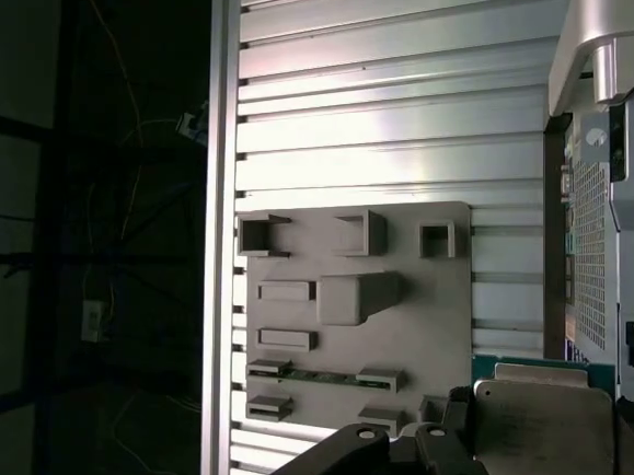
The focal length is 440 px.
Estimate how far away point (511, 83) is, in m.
0.334
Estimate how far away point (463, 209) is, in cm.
33.5
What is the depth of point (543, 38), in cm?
32.8
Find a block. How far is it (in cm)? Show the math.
Position in the image: (348, 298)
Opposite edges: (356, 275), (360, 324)
Apparent span = √((360 - 356)² + (324 - 275)²) = 49 px
Physical span ≈ 2.7 cm
Depth = focal length × physical span / apparent span = 440 × 2.7 / 49 = 24.2 cm
